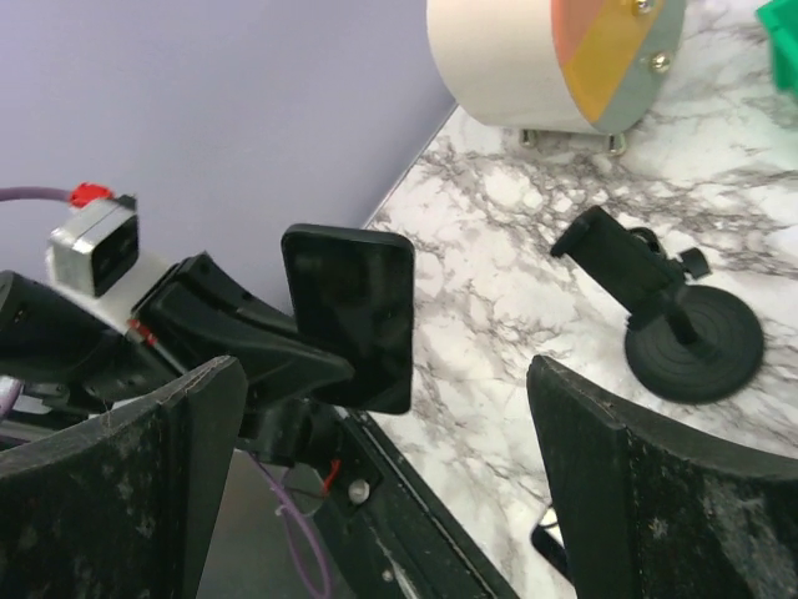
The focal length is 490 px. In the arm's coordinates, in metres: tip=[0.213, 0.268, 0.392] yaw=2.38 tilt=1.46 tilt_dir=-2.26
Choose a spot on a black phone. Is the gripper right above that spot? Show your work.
Black phone: at (350, 275)
Where the gripper would land: (657, 517)
Error right in the image: about -0.062 m
Error up in the image: about 0.089 m
Image right, in the arm's axes = (cos(yaw), sin(yaw)) = (cos(2.38), sin(2.38)) = (-0.724, 0.690)
Image up, in the arm's axes = (-sin(yaw), cos(yaw)) = (-0.690, -0.724)
Move = error right * image right + error up * image up = -0.062 * (-0.724, 0.690) + 0.089 * (-0.690, -0.724) = (-0.017, -0.107) m
Target = tip + move = (0.213, 0.268) + (-0.017, -0.107) = (0.196, 0.161) m
Length of the move = sqrt((-0.017)^2 + (-0.107)^2) = 0.108 m
Lined up (within 0.02 m)? 0.108 >= 0.02, so no
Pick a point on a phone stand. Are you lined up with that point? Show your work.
Phone stand: at (693, 346)
Where the gripper would land: (657, 517)
Error right in the image: about 0.070 m
Error up in the image: about 0.131 m
Image right, in the arm's axes = (cos(yaw), sin(yaw)) = (cos(2.38), sin(2.38)) = (-0.724, 0.690)
Image up, in the arm's axes = (-sin(yaw), cos(yaw)) = (-0.690, -0.724)
Move = error right * image right + error up * image up = 0.070 * (-0.724, 0.690) + 0.131 * (-0.690, -0.724) = (-0.141, -0.047) m
Target = tip + move = (0.213, 0.268) + (-0.141, -0.047) = (0.072, 0.221) m
Length of the move = sqrt((-0.141)^2 + (-0.047)^2) = 0.149 m
Lined up (within 0.02 m)? 0.149 >= 0.02, so no
